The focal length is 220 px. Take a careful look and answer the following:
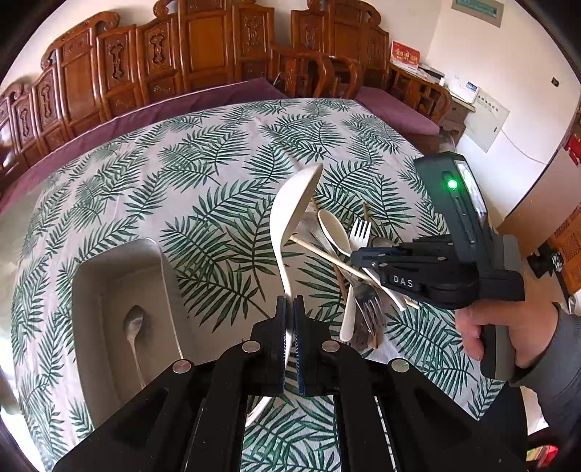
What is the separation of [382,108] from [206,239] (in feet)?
3.251

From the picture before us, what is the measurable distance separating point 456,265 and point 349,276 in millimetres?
133

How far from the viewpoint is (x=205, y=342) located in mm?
197

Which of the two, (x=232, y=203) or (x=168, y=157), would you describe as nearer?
(x=232, y=203)

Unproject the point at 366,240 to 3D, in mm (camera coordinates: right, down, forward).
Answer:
(96, -8, 273)

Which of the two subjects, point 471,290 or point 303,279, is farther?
point 303,279

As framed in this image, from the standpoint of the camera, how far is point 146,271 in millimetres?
220

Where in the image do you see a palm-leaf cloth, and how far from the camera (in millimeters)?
[203,174], 325 millimeters

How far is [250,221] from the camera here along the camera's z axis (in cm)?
27.8

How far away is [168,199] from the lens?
29.1 centimetres

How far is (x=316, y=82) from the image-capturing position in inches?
25.63

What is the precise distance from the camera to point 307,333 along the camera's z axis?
90 millimetres

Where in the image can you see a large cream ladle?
[294, 203]

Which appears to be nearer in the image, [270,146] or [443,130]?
[270,146]

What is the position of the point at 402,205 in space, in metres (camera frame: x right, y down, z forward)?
(0.187, -0.070, 0.335)

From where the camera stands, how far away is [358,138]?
1.444ft

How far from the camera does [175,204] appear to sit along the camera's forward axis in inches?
11.28

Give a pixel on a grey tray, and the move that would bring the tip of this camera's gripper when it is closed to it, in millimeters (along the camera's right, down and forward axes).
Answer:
(109, 276), offset (-211, -1, 66)

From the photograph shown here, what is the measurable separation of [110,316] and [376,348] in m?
0.303

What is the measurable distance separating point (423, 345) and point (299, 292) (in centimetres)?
16.5
